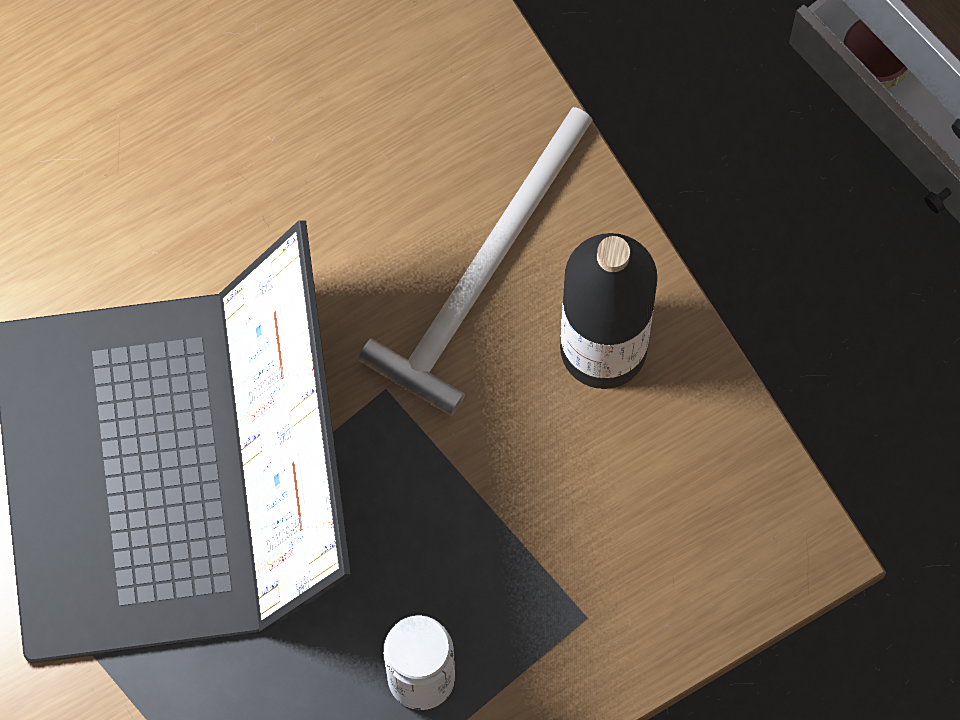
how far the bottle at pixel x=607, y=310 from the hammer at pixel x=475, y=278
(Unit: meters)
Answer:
0.3 meters
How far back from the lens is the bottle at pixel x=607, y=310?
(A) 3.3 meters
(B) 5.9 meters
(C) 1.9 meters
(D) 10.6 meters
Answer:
A
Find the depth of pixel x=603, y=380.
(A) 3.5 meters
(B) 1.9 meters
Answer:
A
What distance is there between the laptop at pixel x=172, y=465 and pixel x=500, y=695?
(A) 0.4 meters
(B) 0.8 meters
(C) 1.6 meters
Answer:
A
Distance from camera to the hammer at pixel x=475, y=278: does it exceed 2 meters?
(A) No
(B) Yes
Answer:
B
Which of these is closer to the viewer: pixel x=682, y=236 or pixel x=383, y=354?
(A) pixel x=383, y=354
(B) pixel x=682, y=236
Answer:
A
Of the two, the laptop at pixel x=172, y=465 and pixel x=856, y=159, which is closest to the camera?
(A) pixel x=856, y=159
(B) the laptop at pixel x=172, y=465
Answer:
B
